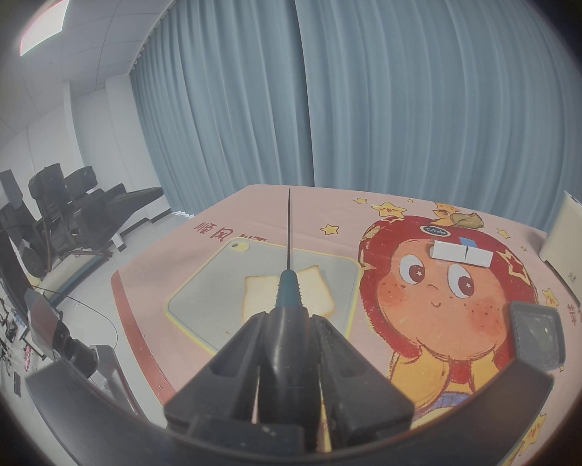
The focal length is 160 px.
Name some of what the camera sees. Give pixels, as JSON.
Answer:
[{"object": "small dark square dish", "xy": [537, 336]}]

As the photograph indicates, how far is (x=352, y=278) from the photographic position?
0.215 meters

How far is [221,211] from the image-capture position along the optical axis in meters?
0.476

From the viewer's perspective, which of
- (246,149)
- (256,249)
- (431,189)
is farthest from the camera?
(246,149)

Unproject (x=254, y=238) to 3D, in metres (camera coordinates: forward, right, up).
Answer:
(0.328, -0.073, -0.011)

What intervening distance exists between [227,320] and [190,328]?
0.055 m

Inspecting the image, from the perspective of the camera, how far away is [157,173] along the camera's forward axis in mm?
2202

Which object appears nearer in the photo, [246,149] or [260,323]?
[260,323]

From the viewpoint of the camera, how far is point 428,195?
0.722 meters

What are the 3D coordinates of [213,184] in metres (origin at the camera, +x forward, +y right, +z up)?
(1.643, -0.839, 0.525)

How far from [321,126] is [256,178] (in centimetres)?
70.2

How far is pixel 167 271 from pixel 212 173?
1562 mm

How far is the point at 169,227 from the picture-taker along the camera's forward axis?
2.199 m

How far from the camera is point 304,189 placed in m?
0.526

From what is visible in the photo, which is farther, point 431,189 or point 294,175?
point 294,175

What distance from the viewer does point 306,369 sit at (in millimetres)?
56

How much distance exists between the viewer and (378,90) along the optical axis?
584mm

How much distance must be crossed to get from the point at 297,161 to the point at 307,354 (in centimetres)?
106.8
